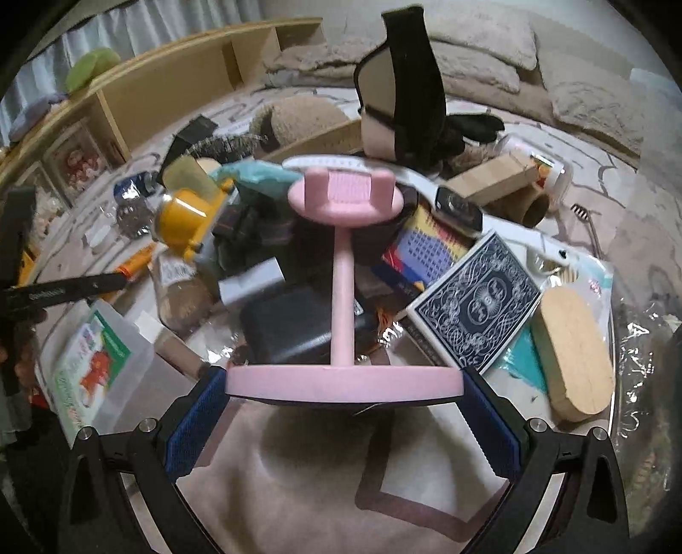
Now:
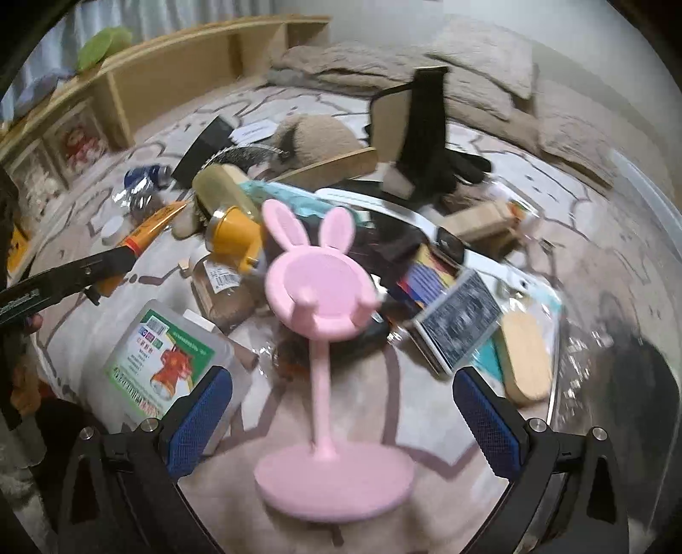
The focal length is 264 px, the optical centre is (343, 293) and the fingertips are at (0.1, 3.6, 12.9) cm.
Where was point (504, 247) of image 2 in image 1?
[530, 211]
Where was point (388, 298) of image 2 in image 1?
[374, 281]
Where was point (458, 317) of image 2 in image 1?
[478, 300]
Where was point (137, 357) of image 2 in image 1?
[76, 360]
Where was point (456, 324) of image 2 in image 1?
[475, 310]
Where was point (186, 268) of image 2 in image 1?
[152, 269]
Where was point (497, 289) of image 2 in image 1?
[528, 261]
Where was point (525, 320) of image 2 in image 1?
[571, 301]
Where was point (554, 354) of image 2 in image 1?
[610, 345]
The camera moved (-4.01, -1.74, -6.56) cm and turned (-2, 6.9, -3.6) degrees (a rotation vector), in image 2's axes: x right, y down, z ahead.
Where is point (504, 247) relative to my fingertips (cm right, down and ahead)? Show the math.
Same point in image 1: (530, 211)
Lens distortion: too large to triangulate
Depth ≈ 27.0 cm
Right of the camera ≈ 19.3 cm
Down from the camera ≈ -5.5 cm
Offset = (right, down, depth) − fingertips = (19.3, -5.5, 27.0) − (0.1, 3.6, 12.9) = (19.2, -9.1, 14.1) cm
Between the fingers? no
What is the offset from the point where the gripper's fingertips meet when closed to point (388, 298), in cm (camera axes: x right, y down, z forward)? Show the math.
Same point in image 1: (374, 281)
Lens distortion: small
Without the rotation = (374, 281) rotated by (2, -6.9, 3.6) degrees = (343, 273)
Parallax in x = 343 − 388 = -45 px
Pixels from centre = 343 − 343 = 0 px
Depth = (focal length × move right − pixels from centre × move ahead) ÷ parallax = (264 × (-4.01) − 0 × (-6.56)) ÷ (-45) = (-1058.64 − 0) ÷ (-45) = -1058.64 ÷ (-45) = 23.5 cm
Right of the camera = (x − centre x) × depth ÷ focal length = (388 − 343) × 23.5 ÷ 264 = 4.0 cm
Down from the camera = (y − centre y) × depth ÷ focal length = (298 − 293) × 23.5 ÷ 264 = 0.4 cm
Offset = (right, down, depth) − fingertips = (4.0, 0.4, 23.5) − (0.1, 3.6, 12.9) = (3.9, -3.2, 10.6) cm
Between the fingers? no
